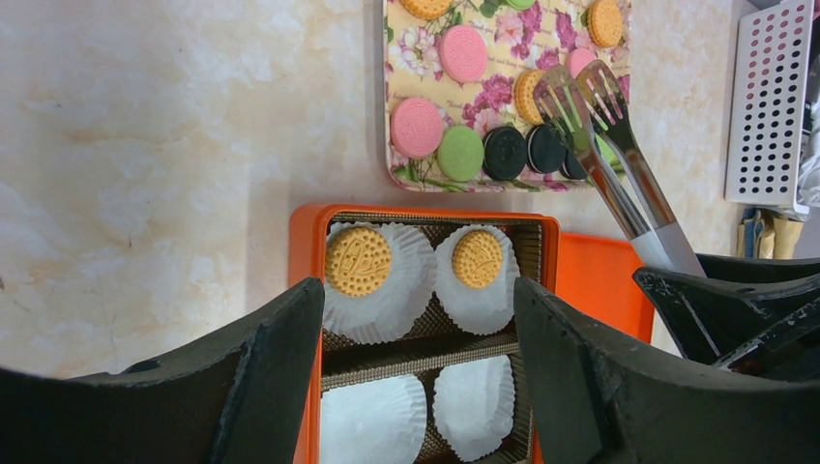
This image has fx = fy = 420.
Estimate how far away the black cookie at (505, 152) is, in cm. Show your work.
Real span ≈ 4.6 cm
Edge pixels: (505, 126), (505, 180)
Span in the image = 180 − 126 = 54 px
Depth = focal length × real span ÷ span in the image = 420 × 4.6 ÷ 54 = 35.8 cm
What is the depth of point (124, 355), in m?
0.234
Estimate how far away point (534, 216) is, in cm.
32.6
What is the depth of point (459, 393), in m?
0.357
